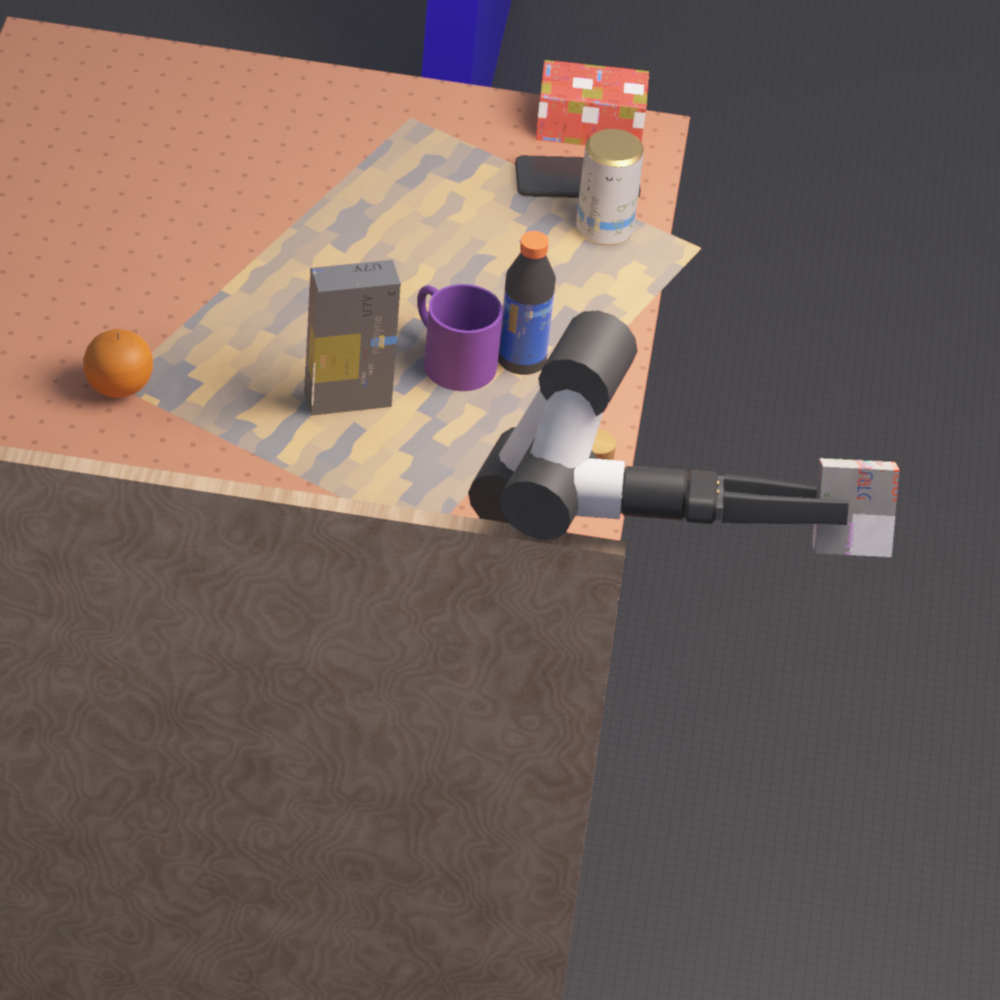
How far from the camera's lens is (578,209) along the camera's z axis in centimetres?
399.4

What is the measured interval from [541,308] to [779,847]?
3.045 ft

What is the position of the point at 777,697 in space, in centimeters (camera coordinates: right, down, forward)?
(36.0, 25.6, 455.3)

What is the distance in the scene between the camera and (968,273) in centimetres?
520.1

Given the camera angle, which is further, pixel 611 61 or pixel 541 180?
pixel 611 61

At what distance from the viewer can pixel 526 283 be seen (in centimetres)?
374.4

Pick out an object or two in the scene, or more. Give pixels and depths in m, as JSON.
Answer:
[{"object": "box", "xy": [590, 101], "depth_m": 4.083}]

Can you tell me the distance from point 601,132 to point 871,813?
100.0 centimetres

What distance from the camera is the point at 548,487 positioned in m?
3.348

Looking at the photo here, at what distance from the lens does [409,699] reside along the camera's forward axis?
3590 millimetres

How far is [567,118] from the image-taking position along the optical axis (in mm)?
4101

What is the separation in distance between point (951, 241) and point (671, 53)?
23.10 inches

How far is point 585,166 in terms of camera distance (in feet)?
12.936

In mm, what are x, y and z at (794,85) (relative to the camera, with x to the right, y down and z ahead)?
(461, -649, 5499)

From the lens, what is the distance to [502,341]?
3815mm

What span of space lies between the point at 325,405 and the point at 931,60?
2.107m

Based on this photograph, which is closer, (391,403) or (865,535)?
(865,535)

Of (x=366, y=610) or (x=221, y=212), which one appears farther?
(x=221, y=212)
